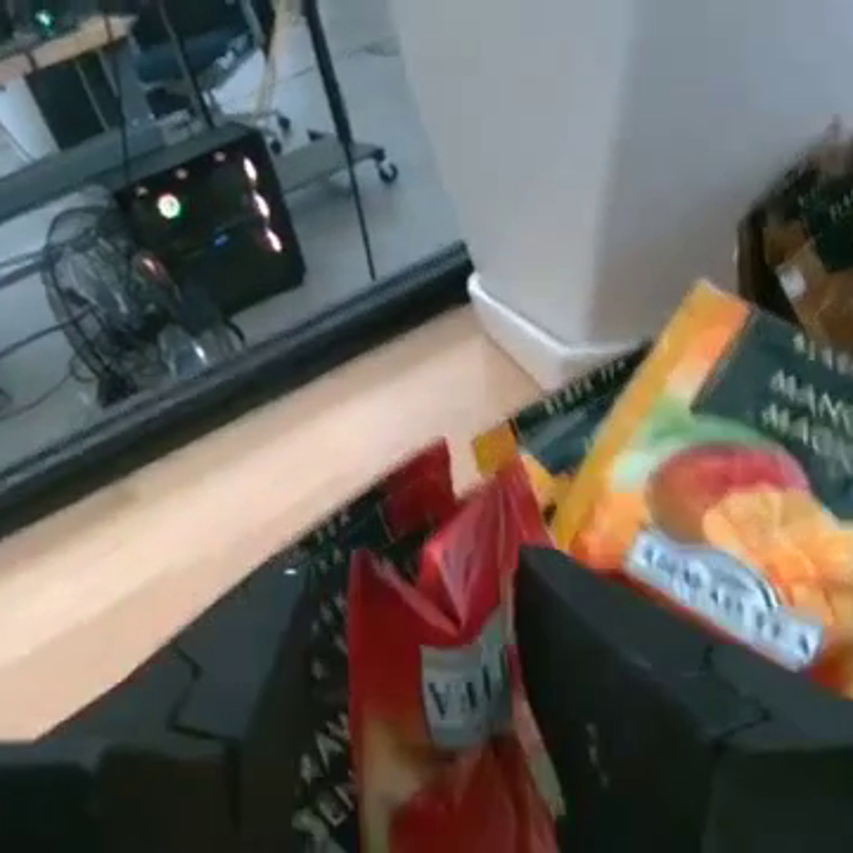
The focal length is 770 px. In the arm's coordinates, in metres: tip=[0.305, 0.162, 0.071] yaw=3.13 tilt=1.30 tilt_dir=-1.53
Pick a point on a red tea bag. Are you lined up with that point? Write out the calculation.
Red tea bag: pixel (460, 640)
Spot straight below the gripper: below the picture
Offset right in the picture ≈ 0.005 m
Offset up in the picture ≈ -0.014 m (as if seen from straight overhead; perspective puts the point's pixel above the landing spot)
Picture right, in the arm's axes = (cos(yaw), sin(yaw)) = (cos(3.13), sin(3.13)) = (-1.000, 0.012)
Picture up, in the arm's axes = (-sin(yaw), cos(yaw)) = (-0.012, -1.000)
Move = offset right · picture right + offset up · picture up = 0.005 · (-1.000, 0.012) + (-0.014) · (-0.012, -1.000) = (-0.005, 0.014) m
Target = tip + move = (0.305, 0.162) + (-0.005, 0.014) = (0.300, 0.176) m
Distance to move = √((-0.005)² + 0.014²) = 0.015 m
Lined up (within 0.02 m)? 0.015 < 0.02, so yes
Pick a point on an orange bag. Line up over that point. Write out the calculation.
Orange bag: pixel (768, 512)
Spot straight below the gripper: below the picture
Offset right in the picture ≈ 0.064 m
Offset up in the picture ≈ 0.026 m
Picture right, in the arm's axes = (cos(yaw), sin(yaw)) = (cos(3.13), sin(3.13)) = (-1.000, 0.012)
Picture up, in the arm's axes = (-sin(yaw), cos(yaw)) = (-0.012, -1.000)
Move = offset right · picture right + offset up · picture up = 0.064 · (-1.000, 0.012) + 0.026 · (-0.012, -1.000) = (-0.064, -0.025) m
Target = tip + move = (0.305, 0.162) + (-0.064, -0.025) = (0.241, 0.137) m
Distance to move = √((-0.064)² + (-0.025)²) = 0.069 m
Lined up already (within 0.02 m)? 0.069 ≥ 0.02, so no
